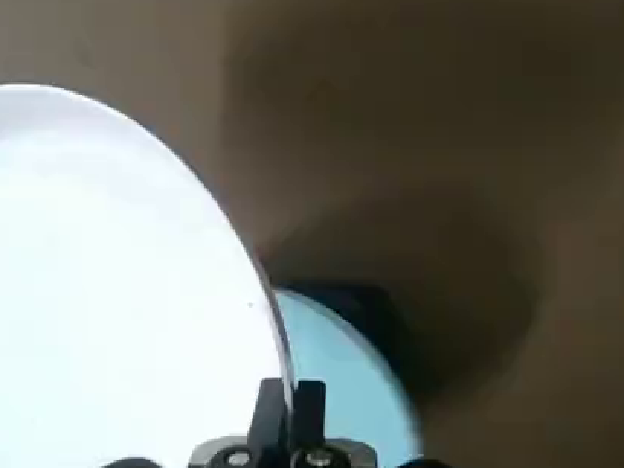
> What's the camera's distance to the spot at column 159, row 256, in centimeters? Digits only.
16.6
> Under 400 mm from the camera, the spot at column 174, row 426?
Yes.
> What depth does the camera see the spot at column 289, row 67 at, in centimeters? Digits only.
34.5
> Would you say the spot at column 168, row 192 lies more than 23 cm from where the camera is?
No.
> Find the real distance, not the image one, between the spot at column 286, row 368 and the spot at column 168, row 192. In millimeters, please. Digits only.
57
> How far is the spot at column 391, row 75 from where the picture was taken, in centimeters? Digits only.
35.3
